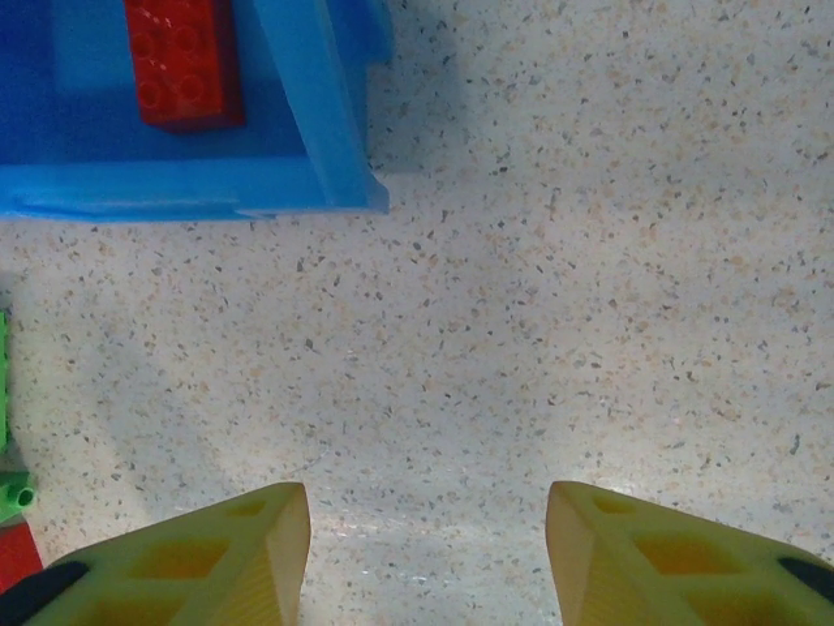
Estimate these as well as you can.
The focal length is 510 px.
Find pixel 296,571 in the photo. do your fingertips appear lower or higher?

Higher.

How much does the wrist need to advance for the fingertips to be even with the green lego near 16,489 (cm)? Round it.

~10 cm.

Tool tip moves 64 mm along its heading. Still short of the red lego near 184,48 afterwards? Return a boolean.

True

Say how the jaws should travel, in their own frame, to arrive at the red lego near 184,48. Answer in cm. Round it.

Left 8 cm; up 8 cm; forward 13 cm.

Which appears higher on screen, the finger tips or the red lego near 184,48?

The red lego near 184,48.

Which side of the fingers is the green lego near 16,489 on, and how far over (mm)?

Left 178 mm.

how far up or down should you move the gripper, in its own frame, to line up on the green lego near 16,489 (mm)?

Down 93 mm.

